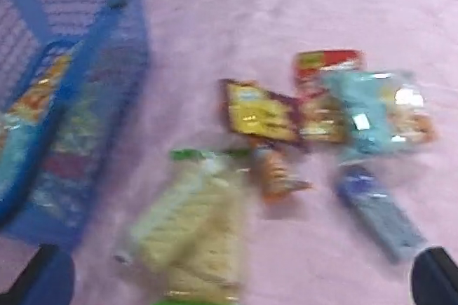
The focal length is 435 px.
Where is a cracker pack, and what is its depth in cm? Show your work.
Location: (195, 235)
Edge pixels: (129, 230), (247, 234)
Size in pixels = √((247 − 129)² + (234 − 230)²) = 118 px
Real size ≈ 7.7 cm
Depth = focal length × real size / size in pixels = 435 × 7.7 / 118 = 28.4 cm
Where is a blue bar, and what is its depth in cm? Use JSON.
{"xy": [377, 214], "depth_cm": 27.6}
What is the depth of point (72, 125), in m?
0.261
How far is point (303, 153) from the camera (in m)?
0.301
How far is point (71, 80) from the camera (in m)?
0.227
